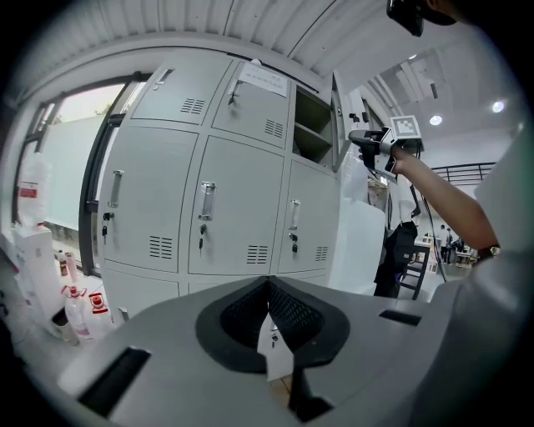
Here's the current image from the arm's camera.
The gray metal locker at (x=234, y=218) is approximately 25 centimetres in width.
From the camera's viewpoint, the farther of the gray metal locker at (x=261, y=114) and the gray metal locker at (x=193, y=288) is the gray metal locker at (x=261, y=114).
